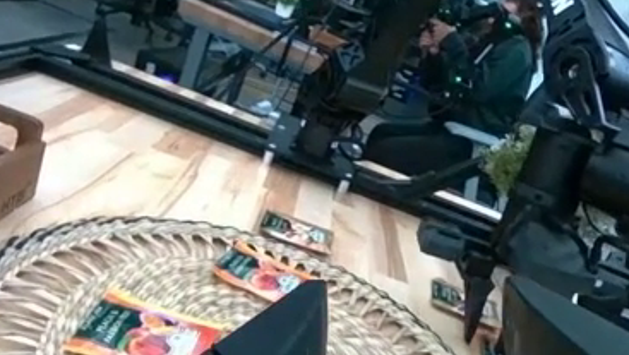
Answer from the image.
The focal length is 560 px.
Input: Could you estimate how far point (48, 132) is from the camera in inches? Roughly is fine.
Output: Along the camera's viewing axis, point (48, 132) is 22 inches out.
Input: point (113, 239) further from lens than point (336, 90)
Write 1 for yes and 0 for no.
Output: 0
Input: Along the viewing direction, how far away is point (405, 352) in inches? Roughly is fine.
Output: The depth of point (405, 352) is 17 inches.
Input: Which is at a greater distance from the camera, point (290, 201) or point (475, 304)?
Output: Between point (290, 201) and point (475, 304), the more distant from the lens is point (290, 201).
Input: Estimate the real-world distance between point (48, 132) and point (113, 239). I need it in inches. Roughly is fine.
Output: The distance separating point (48, 132) and point (113, 239) is roughly 8 inches.
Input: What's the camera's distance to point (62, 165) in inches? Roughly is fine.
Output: In camera coordinates, point (62, 165) has a depth of 20 inches.
